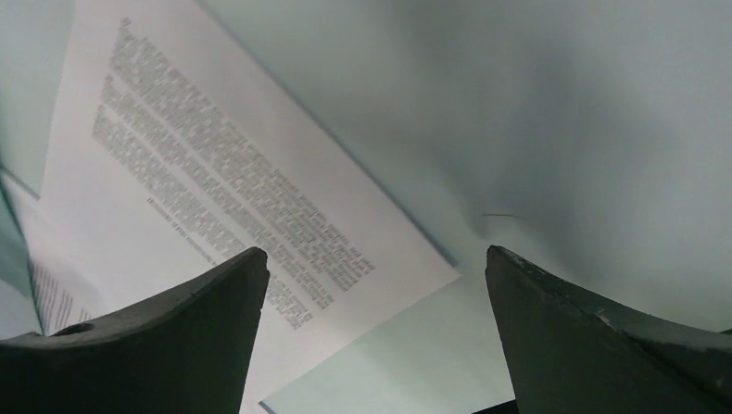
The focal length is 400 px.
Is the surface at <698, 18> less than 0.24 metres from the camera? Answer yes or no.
Yes
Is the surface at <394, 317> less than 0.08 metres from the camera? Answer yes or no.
No
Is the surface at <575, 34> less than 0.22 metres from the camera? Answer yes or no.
Yes
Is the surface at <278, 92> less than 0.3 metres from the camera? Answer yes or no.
Yes
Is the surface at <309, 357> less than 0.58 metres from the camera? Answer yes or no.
Yes
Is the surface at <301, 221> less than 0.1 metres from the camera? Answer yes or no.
No
